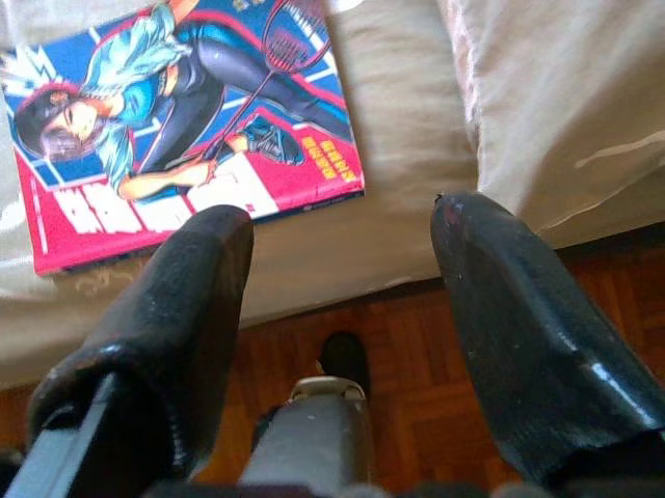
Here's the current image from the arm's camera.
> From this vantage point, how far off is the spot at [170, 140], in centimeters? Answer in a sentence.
The camera sees the spot at [170, 140] at a depth of 25.3 centimeters.
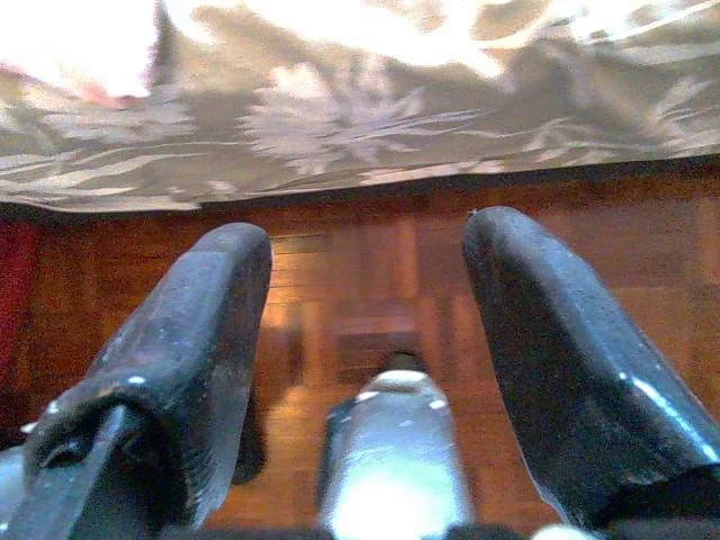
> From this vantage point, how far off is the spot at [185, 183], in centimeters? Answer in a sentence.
The camera sees the spot at [185, 183] at a depth of 49.0 centimeters.
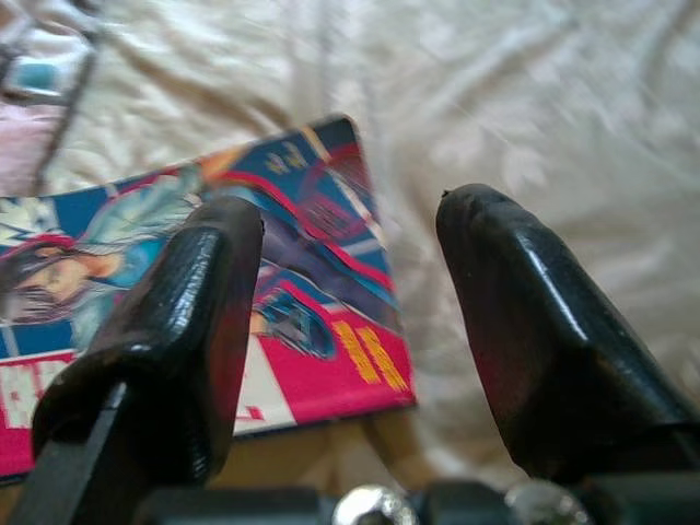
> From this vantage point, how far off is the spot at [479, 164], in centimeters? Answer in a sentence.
The camera sees the spot at [479, 164] at a depth of 24.1 centimeters.
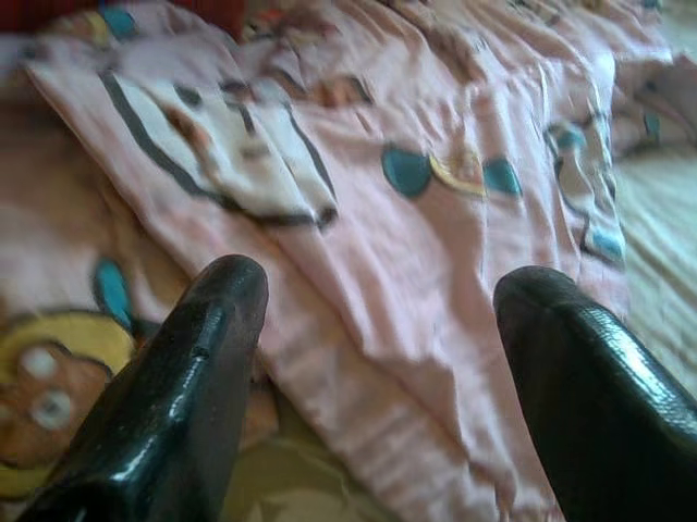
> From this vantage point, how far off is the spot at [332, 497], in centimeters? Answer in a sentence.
The camera sees the spot at [332, 497] at a depth of 25.6 centimeters.
